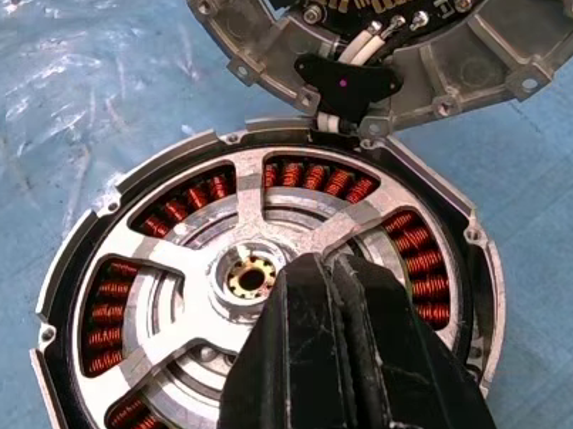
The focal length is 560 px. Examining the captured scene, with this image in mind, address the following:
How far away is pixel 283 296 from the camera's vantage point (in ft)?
0.265

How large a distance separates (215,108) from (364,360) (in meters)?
0.147

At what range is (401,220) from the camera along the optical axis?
121mm

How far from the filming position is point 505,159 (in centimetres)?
16.3

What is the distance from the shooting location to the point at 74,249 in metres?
0.126

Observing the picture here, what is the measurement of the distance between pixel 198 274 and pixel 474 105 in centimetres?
6.8

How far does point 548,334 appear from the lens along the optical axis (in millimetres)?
129

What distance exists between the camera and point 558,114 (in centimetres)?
17.0

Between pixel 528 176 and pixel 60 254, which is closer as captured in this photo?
pixel 60 254

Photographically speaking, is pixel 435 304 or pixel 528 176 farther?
pixel 528 176

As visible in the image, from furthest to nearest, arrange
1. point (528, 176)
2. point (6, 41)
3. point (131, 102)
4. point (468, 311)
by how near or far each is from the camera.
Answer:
point (6, 41)
point (131, 102)
point (528, 176)
point (468, 311)

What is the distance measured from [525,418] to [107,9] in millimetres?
242

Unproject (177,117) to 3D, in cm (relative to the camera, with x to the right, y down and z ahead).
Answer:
(-4.0, -3.6, 20.2)

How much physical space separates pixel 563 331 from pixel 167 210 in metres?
0.095

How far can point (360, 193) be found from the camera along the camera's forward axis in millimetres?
128

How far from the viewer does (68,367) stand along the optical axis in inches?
4.40

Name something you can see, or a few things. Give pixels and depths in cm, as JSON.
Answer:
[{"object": "spoked rotor", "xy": [168, 299], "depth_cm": 12.0}]

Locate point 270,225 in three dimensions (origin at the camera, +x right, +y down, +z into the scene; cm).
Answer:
(-0.4, 0.2, 12.5)
